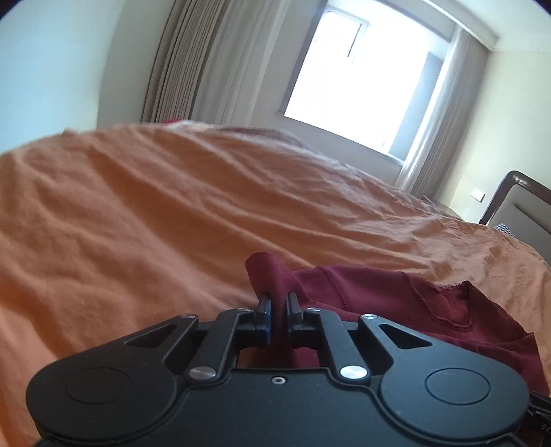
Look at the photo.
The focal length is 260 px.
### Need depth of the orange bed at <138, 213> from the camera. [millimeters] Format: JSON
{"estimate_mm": 235}

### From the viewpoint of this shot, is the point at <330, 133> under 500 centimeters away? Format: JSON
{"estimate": true}

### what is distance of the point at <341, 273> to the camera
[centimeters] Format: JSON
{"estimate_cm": 26.9}

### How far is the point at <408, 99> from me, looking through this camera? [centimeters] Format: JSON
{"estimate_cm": 264.8}

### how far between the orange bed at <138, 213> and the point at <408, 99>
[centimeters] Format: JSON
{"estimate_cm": 346.7}

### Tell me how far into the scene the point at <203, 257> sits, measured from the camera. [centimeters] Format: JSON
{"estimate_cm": 24.3}

